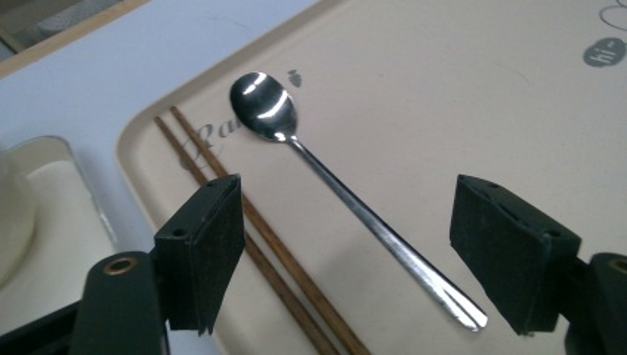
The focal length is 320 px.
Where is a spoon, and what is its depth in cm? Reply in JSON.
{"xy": [348, 200], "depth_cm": 16.4}
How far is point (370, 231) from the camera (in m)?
0.153
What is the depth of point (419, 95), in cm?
19.6
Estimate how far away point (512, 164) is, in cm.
16.0
